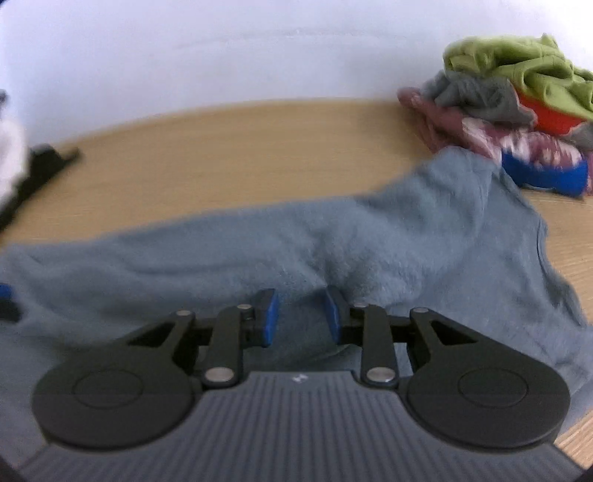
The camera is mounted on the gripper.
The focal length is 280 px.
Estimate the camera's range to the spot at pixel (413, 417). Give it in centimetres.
4.6 centimeters.
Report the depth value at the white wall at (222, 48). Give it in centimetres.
41.9 centimeters.
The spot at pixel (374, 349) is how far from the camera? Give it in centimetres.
7.2 centimeters.
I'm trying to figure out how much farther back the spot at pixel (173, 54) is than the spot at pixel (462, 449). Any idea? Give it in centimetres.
37.9 centimeters.
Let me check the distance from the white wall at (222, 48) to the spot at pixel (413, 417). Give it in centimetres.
60.0 centimeters.
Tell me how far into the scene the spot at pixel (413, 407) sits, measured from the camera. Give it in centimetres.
4.8 centimeters.
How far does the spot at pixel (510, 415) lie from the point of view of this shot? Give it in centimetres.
3.8 centimeters.
